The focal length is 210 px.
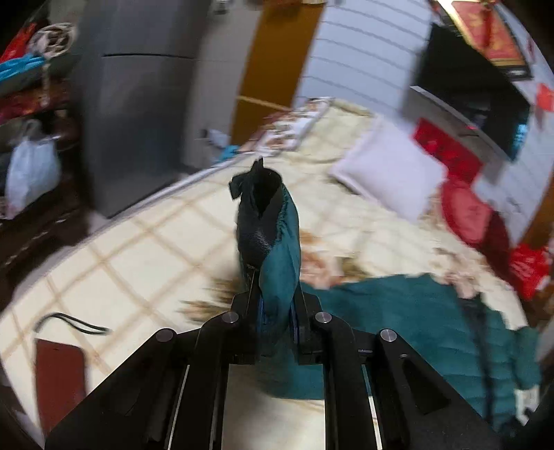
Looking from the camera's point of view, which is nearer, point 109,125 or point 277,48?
point 109,125

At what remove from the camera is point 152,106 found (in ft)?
2.546

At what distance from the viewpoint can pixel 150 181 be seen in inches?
43.08

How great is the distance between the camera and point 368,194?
0.654 meters

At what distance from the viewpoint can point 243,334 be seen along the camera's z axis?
70 millimetres

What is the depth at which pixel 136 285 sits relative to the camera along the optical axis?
21.8 cm

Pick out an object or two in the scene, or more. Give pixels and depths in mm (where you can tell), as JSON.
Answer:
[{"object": "black strap", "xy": [73, 324]}, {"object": "red-brown flat case", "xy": [59, 374]}, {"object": "grey cabinet", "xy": [139, 121], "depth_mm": 755}]

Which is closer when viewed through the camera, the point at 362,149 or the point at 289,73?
the point at 362,149

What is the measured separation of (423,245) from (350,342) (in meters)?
0.599

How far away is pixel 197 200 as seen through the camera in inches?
14.75

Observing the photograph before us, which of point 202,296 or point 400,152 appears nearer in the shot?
point 202,296

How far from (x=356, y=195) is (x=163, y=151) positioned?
3.448 feet

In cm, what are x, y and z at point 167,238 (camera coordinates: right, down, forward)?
(-15.8, 1.6, 29.1)

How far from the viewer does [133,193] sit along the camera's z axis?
1.008 m

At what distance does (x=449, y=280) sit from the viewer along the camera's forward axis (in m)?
0.404

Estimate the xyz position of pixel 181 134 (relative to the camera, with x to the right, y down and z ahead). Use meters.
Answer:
(-0.560, -0.565, 1.119)

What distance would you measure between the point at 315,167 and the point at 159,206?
1.713 ft

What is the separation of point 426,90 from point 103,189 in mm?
1547
